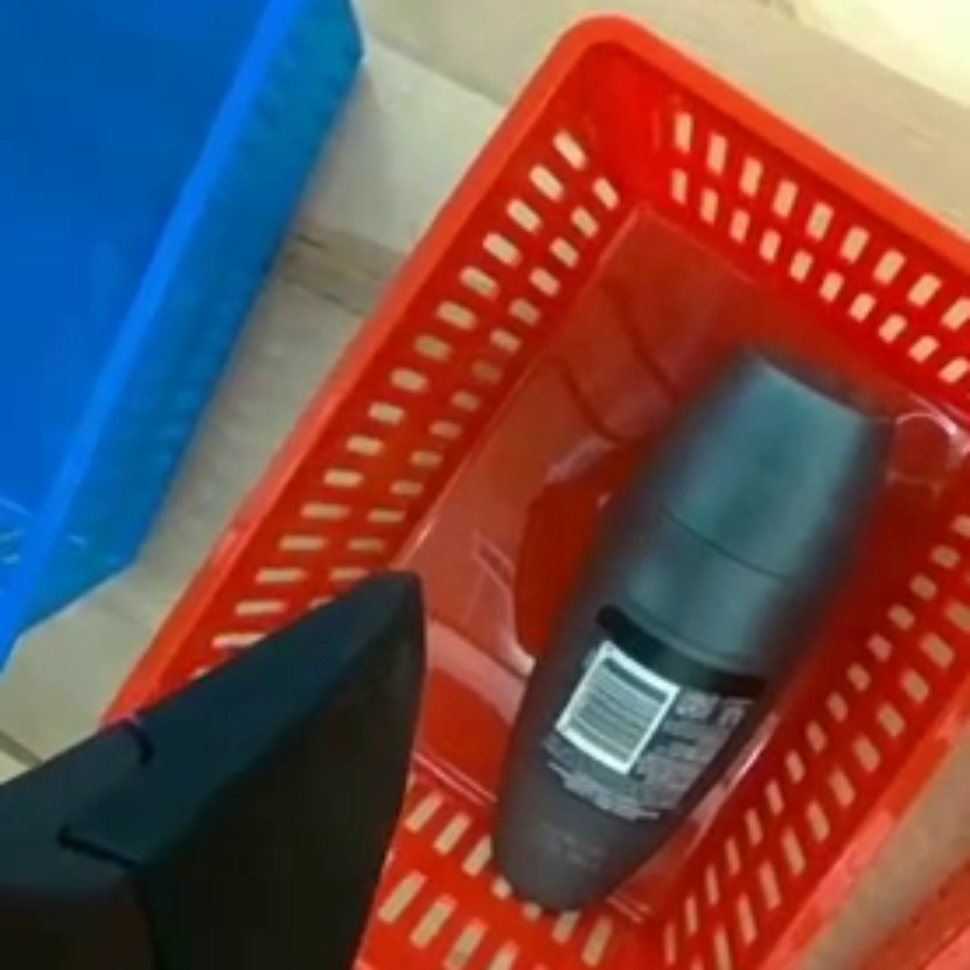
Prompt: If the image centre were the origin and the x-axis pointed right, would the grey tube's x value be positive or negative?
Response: positive

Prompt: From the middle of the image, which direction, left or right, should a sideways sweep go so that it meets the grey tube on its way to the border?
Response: right

